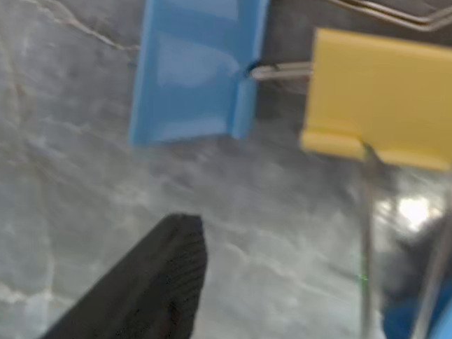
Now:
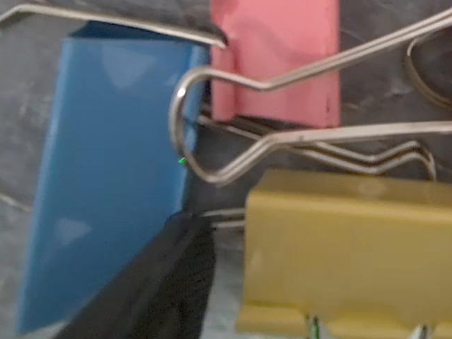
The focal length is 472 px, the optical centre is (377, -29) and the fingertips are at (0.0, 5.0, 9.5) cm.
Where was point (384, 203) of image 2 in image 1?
[436, 47]
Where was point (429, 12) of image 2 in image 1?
out of view
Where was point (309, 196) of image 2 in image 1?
[371, 37]
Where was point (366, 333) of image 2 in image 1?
[413, 161]
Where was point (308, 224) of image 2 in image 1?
[370, 60]
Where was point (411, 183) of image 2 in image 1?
out of view
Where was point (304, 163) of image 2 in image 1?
[363, 20]
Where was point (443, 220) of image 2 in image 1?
out of view
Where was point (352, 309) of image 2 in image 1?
[403, 141]
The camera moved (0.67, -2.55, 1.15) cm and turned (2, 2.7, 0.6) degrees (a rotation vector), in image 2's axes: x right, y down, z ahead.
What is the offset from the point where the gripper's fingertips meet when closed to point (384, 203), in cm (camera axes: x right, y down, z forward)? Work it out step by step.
Match in image 1: (436, 47)
Lens distortion: small
With the camera's turn undone = (436, 47) rotated by (-2, -2.7, -0.6) degrees = (415, 63)
Parallax in y = 63 - 203 = -140 px
Pixels from centre = 63 - (-29) = 92 px
Depth = (focal length · move down - pixels from centre · move ahead) / parallax = (472 · (-2.55) - 92 · 1.15) / (-140) = (-1203.6 - 105.8) / (-140) = -1309.4 / (-140) = 9.4 cm
Right of the camera ≈ 0.1 cm
Down from the camera ≈ 4.3 cm
From the fingertips = (right, down, depth) - fingertips = (0.1, 4.3, 9.4) - (0.0, 5.0, 9.5) = (0.1, -0.7, -0.1) cm
Would the fingertips close on that exact spot? yes
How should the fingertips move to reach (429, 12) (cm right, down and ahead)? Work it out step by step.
Match in image 1: out of view, so can't triangulate
Depth by eye ≈ 10.9 cm
Right of the camera = (x - centre x) · depth / focal length = (429 - 377) · 10.9 / 472 = 1.2 cm
Down from the camera = (y - centre y) · depth / focal length = (12 - (-29)) · 10.9 / 472 = 0.9 cm
From the fingertips = (right, down, depth) - fingertips = (1.2, 0.9, 10.9) - (0.0, 5.0, 9.5) = (1.2, -4.1, 1.4) cm
Would the fingertips close on that exact spot? no
